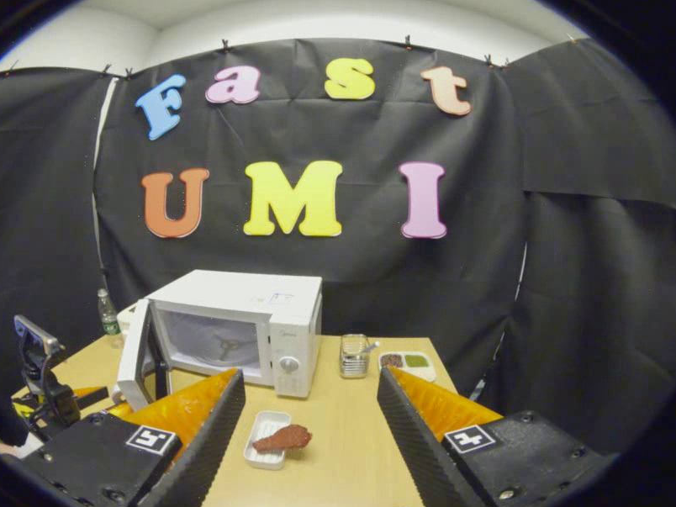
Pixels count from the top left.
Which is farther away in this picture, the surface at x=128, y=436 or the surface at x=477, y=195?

The surface at x=477, y=195.

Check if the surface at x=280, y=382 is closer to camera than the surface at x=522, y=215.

Yes.

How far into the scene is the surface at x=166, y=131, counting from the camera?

Approx. 840 millimetres.

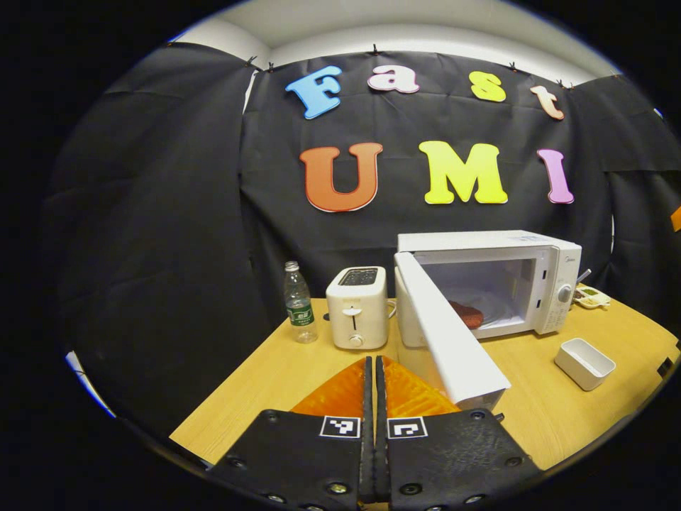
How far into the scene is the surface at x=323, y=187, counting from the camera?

Approx. 763 millimetres.

